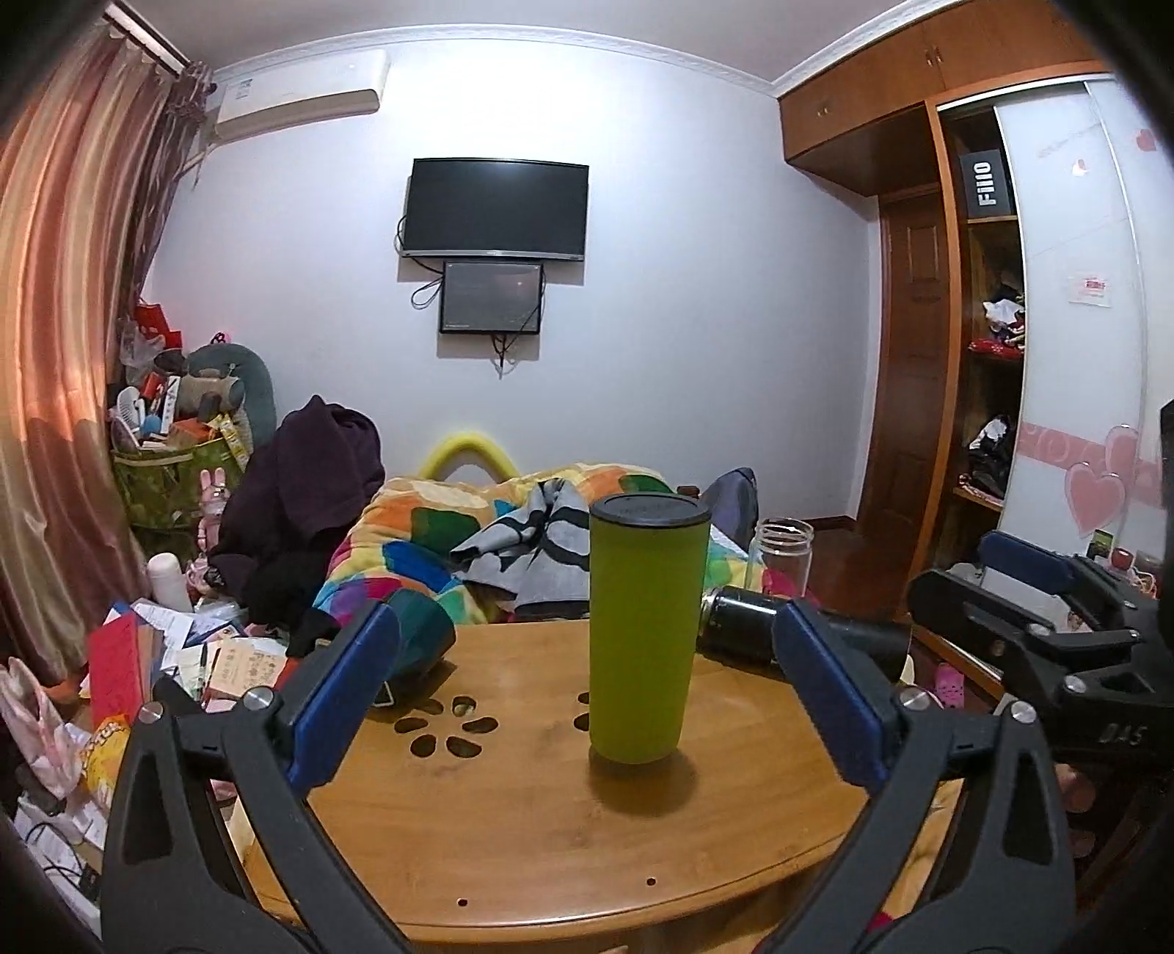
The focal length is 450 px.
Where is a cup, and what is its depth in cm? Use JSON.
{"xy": [649, 631], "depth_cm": 22.1}
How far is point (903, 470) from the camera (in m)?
2.010
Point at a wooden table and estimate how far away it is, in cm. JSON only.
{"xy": [514, 822], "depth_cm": 20.6}
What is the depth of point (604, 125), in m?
1.582
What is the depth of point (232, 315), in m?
1.422
